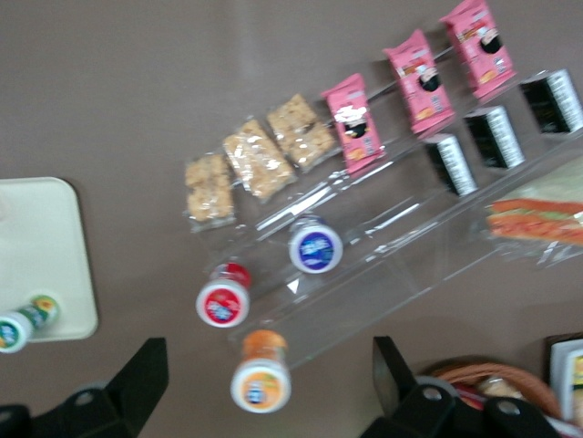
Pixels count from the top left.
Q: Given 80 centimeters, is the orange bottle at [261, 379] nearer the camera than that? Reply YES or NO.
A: YES
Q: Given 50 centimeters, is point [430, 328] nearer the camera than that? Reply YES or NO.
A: NO
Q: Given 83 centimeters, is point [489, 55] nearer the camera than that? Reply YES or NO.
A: YES
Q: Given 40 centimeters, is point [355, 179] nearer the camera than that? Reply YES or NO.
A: NO
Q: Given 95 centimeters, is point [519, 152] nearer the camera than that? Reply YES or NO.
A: YES
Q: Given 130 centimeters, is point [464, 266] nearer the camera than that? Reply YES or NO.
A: YES
